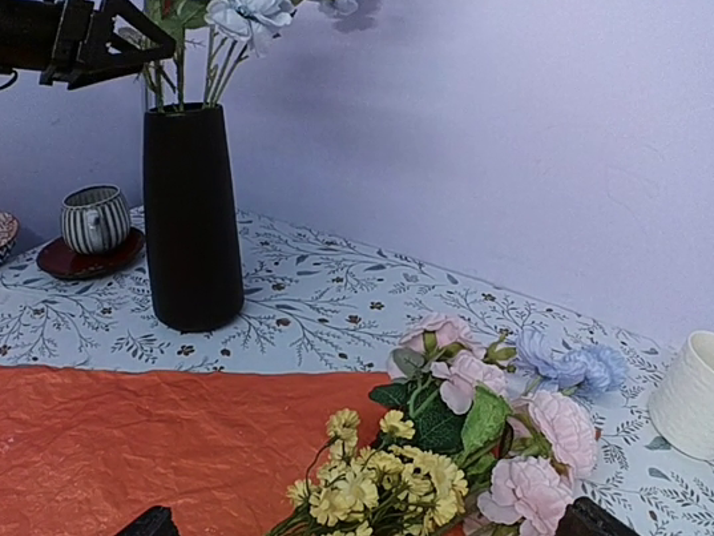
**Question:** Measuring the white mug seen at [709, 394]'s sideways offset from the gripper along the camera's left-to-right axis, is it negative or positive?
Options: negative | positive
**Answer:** positive

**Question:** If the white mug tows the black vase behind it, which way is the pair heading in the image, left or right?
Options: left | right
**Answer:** right

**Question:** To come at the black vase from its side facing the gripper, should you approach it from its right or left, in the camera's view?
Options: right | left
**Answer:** right

